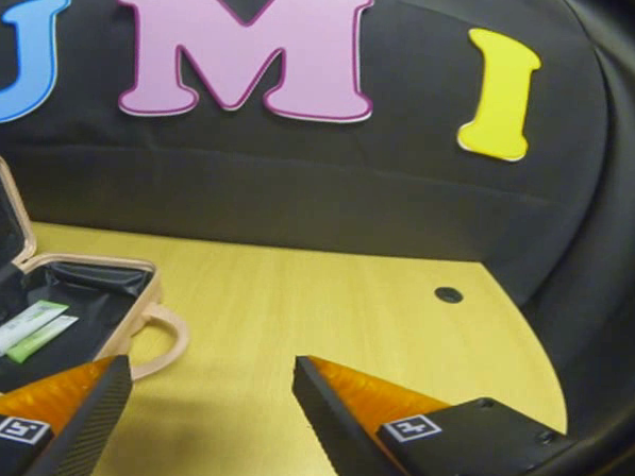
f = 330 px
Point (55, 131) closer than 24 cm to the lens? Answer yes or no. No.
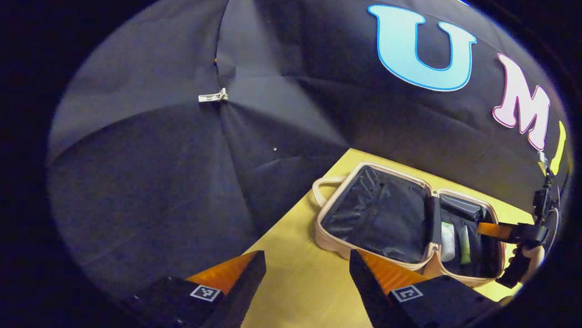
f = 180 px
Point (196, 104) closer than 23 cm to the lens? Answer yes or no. No.
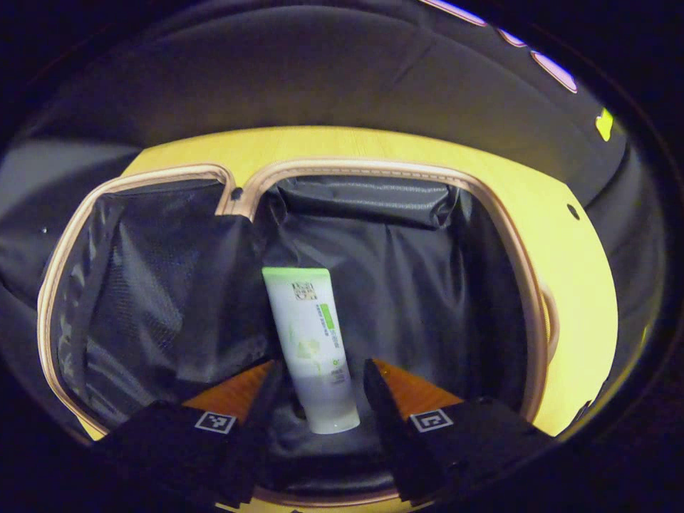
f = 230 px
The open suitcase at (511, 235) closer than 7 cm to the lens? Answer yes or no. No.
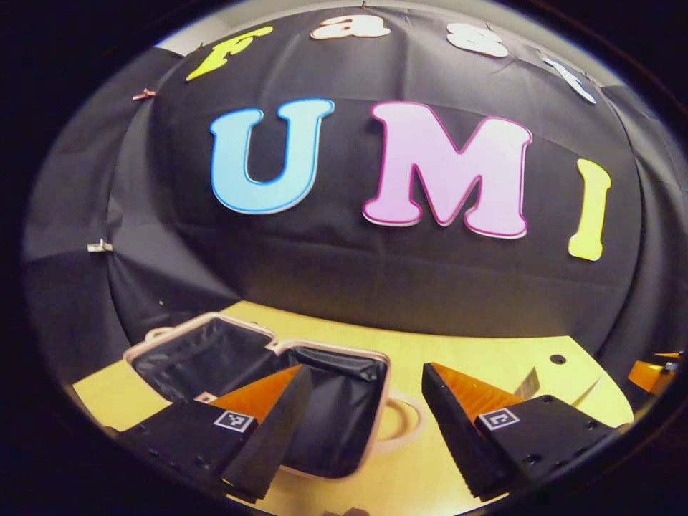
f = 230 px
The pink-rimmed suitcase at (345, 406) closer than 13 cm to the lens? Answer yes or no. No.
